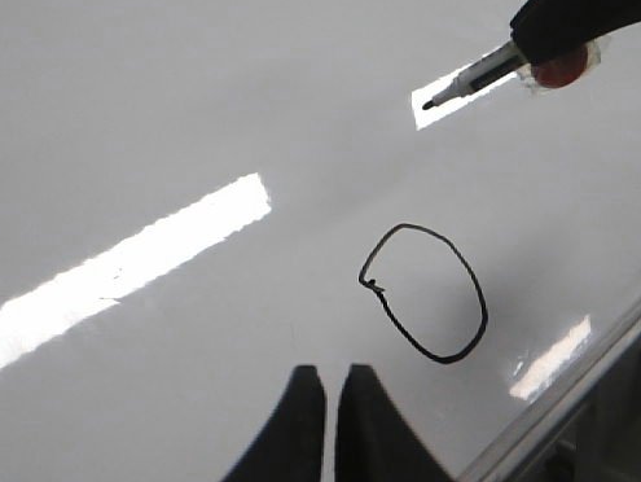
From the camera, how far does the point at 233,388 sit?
0.373m

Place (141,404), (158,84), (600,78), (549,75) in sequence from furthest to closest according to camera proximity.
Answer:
(600,78)
(158,84)
(141,404)
(549,75)

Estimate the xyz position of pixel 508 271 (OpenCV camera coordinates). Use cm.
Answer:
(14.1, 2.3, 47.7)

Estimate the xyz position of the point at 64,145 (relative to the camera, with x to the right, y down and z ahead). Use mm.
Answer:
(-164, -61, 414)

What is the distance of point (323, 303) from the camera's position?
417 mm

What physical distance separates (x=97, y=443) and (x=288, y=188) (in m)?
0.205

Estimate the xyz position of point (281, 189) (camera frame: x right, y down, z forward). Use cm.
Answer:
(-2.7, -3.6, 45.0)

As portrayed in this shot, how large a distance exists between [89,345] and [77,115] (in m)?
0.160

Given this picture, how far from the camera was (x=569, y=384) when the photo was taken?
441mm

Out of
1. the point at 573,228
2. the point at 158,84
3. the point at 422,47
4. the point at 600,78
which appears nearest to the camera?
the point at 158,84

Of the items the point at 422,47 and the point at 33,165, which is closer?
the point at 33,165

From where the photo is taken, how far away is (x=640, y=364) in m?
0.684

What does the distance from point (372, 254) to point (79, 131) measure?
0.695 ft

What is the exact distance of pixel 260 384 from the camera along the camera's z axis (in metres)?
0.379

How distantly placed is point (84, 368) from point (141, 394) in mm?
34

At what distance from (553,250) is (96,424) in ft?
1.153

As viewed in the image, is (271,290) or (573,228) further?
(573,228)

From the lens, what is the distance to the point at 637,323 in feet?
1.592

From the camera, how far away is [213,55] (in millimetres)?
489

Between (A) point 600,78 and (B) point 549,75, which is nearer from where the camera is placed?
(B) point 549,75

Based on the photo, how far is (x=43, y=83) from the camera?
431mm

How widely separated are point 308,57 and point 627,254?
307 mm

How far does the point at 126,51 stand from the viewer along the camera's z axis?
1.526ft
